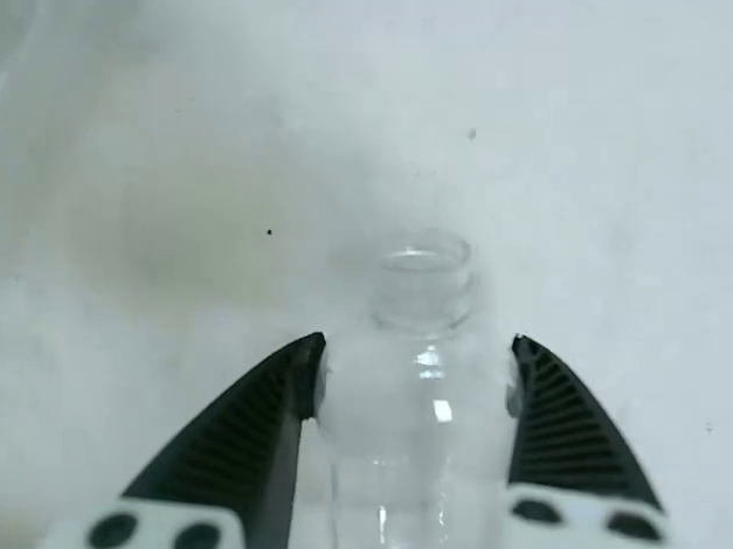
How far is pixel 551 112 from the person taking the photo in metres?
0.114

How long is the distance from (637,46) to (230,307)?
11.1 centimetres

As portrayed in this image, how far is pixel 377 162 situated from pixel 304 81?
2.3 cm

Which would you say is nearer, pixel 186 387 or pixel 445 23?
pixel 445 23

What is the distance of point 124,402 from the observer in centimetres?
15.4

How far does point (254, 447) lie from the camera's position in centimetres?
9.4

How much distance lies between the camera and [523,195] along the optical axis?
12.2 cm

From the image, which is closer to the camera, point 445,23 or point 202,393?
point 445,23

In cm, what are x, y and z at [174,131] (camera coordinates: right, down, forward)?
(-4.3, -3.2, 12.0)

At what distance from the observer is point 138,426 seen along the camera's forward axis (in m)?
0.158

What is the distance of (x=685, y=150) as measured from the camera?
0.115 metres

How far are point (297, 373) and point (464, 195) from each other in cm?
5.6

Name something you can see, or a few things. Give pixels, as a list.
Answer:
- open bottle [421,395]

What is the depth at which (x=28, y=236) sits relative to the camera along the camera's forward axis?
0.437ft

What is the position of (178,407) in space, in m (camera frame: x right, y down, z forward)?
(-0.054, 0.038, 0.154)

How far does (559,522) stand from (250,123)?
0.319 feet

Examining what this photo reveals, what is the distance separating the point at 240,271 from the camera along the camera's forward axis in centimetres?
13.4
